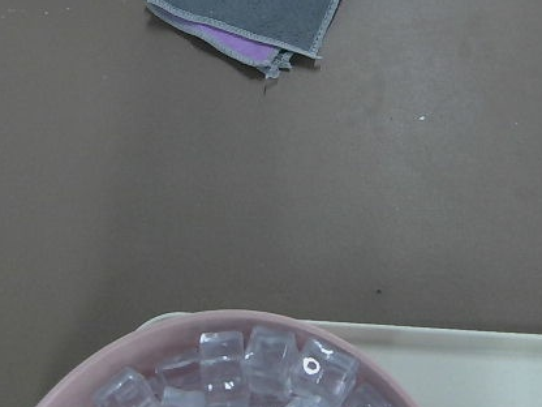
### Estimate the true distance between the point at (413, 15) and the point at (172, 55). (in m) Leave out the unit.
0.18

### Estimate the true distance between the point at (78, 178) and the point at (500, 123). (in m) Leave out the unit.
0.29

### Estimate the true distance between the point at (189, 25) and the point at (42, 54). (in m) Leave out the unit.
0.11

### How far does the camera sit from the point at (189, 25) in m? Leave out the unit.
0.44

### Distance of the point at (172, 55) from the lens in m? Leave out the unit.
0.44

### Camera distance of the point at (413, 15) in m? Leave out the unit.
0.44

